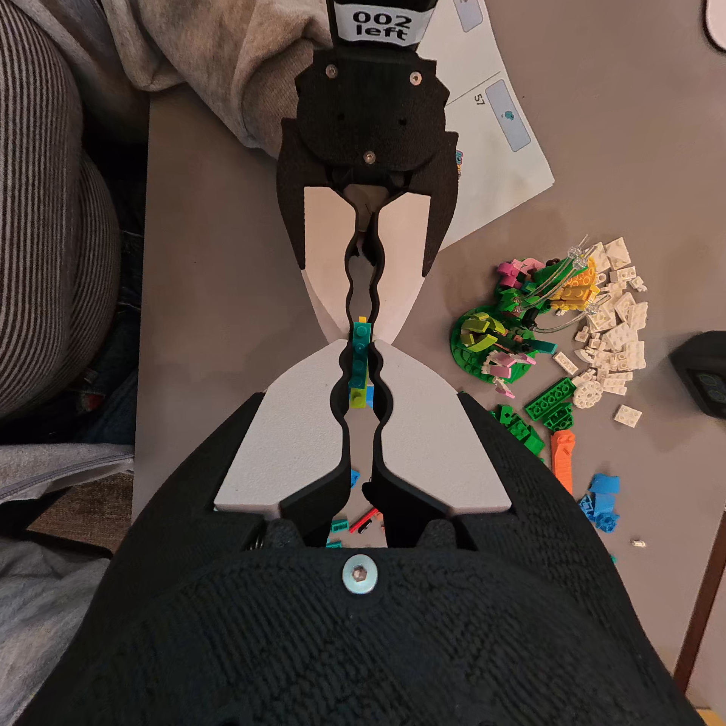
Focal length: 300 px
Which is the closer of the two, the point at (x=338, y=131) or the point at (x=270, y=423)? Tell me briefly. The closer one is the point at (x=270, y=423).
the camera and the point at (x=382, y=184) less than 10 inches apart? yes
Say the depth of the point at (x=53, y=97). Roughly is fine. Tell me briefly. Roughly 8 inches.
